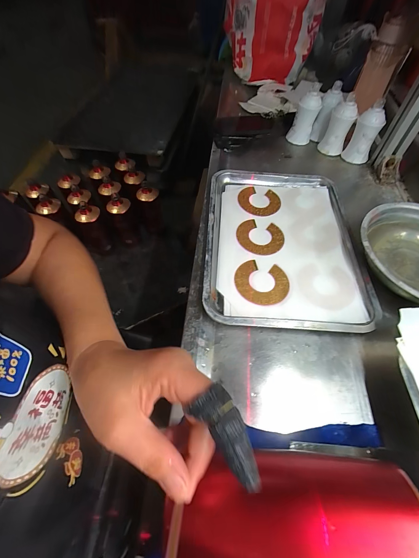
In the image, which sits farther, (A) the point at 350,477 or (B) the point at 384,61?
(B) the point at 384,61

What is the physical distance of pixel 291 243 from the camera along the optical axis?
17.49 inches

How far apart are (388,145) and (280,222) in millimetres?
327

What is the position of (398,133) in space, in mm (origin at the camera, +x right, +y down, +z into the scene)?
(395, -304, 519)

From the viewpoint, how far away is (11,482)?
7.37 inches

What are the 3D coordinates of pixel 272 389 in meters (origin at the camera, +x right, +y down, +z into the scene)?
(0.079, 0.140, 0.313)

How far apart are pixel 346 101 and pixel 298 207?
0.956 ft

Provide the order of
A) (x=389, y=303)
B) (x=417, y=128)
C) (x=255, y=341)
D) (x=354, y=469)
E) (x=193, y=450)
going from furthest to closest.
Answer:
1. (x=417, y=128)
2. (x=389, y=303)
3. (x=255, y=341)
4. (x=354, y=469)
5. (x=193, y=450)

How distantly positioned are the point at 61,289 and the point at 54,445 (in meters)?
0.148

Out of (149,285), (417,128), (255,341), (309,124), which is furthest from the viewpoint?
(149,285)

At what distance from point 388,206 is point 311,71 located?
48.56 inches

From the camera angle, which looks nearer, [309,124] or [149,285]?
[309,124]

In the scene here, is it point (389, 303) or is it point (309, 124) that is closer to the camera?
point (389, 303)

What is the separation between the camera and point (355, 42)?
0.901 m

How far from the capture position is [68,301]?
250mm

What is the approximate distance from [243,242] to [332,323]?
0.191m

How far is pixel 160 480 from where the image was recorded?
155 millimetres

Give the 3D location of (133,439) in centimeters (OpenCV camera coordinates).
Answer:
(-4.8, 10.1, 15.5)

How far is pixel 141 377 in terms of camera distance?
0.548 ft

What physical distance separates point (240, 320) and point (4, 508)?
272 mm

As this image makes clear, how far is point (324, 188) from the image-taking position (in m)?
0.515

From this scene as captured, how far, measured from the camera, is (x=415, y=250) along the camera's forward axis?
0.431m

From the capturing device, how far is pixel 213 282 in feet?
1.255
